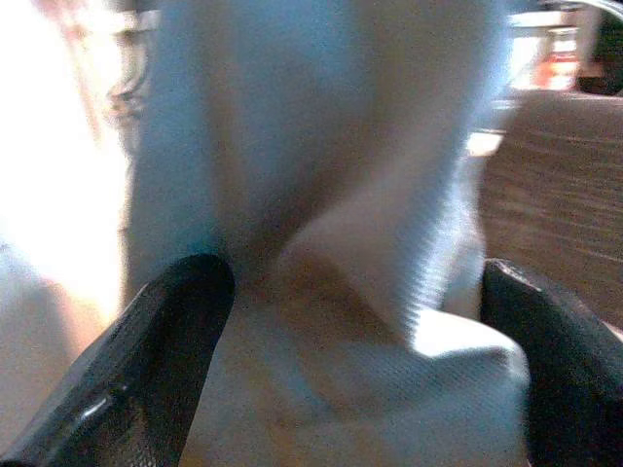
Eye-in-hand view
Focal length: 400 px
please estimate depth for the spot at pixel (308, 400)
Use mm. Answer: The estimated depth of the spot at pixel (308, 400) from the camera is 94 millimeters.
please estimate depth for the spot at pixel (467, 121)
Use mm. Answer: The estimated depth of the spot at pixel (467, 121) from the camera is 62 millimeters.
please estimate depth for the spot at pixel (323, 374)
Use mm. Answer: The estimated depth of the spot at pixel (323, 374) from the camera is 91 millimeters.
please estimate depth for the spot at pixel (418, 413)
Use mm. Answer: The estimated depth of the spot at pixel (418, 413) from the camera is 77 millimeters.
please estimate depth for the spot at pixel (334, 263)
Use mm. Answer: The estimated depth of the spot at pixel (334, 263) from the camera is 83 millimeters.
